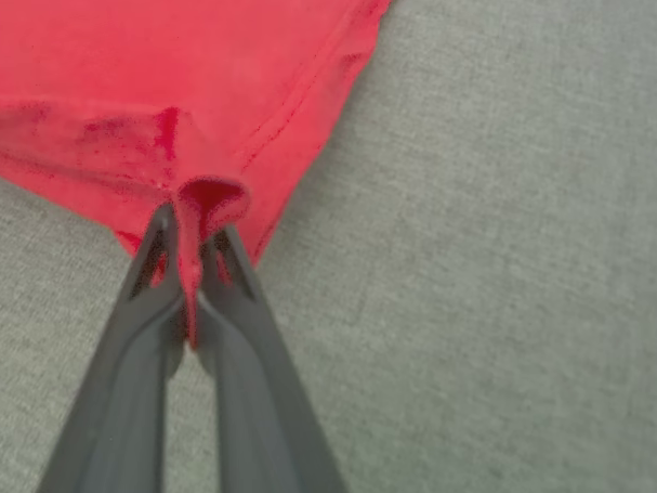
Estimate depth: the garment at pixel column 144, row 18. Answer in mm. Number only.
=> 185
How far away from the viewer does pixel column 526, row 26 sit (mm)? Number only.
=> 230
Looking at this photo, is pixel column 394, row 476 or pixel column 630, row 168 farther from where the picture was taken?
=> pixel column 630, row 168
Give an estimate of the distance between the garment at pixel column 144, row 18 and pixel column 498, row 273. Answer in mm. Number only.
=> 151
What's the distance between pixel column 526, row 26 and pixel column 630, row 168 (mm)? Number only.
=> 69
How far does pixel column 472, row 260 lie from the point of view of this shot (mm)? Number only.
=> 179
